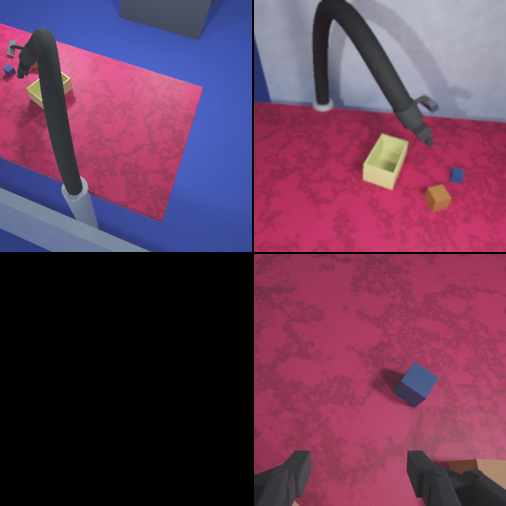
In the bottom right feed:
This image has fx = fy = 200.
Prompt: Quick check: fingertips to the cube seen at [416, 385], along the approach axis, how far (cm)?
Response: about 12.1 centimetres

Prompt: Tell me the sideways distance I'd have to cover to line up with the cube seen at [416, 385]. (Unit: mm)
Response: right: 64 millimetres

